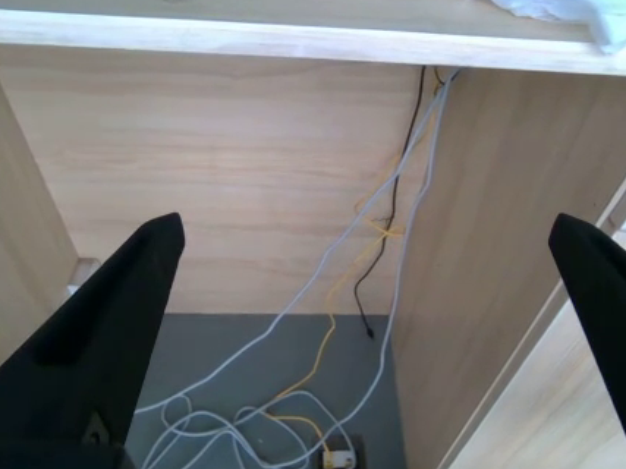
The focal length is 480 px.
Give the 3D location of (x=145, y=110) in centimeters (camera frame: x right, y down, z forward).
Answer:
(-29.3, -21.8, 89.6)

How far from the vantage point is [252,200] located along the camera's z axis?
103.7 centimetres

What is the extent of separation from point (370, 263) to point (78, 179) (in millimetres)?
640

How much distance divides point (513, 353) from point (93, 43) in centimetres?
51.6

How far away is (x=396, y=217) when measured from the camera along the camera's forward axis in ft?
3.41

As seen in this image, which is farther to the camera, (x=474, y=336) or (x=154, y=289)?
(x=474, y=336)

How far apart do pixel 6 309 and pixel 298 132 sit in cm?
60.1

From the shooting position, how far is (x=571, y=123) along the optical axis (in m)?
0.46

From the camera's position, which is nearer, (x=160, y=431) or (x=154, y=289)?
(x=154, y=289)

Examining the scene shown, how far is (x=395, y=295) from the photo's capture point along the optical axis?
3.976ft

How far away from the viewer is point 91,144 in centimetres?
94.7

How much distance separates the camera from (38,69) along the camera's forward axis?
2.773ft

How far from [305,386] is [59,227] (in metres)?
0.65

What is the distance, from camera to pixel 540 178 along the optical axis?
51.5 centimetres

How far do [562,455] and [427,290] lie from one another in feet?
1.13

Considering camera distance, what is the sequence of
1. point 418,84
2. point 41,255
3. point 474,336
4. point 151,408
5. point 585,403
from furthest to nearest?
point 151,408 → point 41,255 → point 418,84 → point 474,336 → point 585,403

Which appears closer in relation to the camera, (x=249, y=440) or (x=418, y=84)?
(x=418, y=84)

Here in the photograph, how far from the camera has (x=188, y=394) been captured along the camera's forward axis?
1.17 m

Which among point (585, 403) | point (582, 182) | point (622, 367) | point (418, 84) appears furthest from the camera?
point (418, 84)

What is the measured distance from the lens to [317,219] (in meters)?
1.07

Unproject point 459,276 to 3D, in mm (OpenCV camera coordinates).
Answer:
(228, 66, 755)

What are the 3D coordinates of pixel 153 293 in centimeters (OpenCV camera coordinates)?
(-3.5, 1.3, 11.2)

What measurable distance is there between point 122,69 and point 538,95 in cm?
65.2
